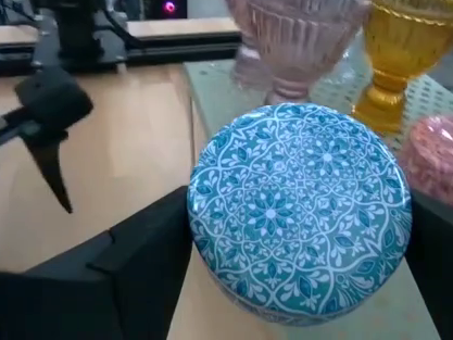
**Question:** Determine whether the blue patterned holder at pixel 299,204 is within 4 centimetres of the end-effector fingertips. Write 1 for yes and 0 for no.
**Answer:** 1

